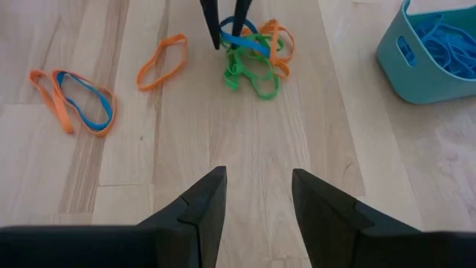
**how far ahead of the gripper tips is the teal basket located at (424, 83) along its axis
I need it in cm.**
13.1 cm

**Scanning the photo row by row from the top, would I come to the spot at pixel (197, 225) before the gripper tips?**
no

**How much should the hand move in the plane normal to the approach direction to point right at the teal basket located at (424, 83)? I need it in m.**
0.163 m right and 0.023 m up

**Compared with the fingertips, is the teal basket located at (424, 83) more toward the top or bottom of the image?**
top

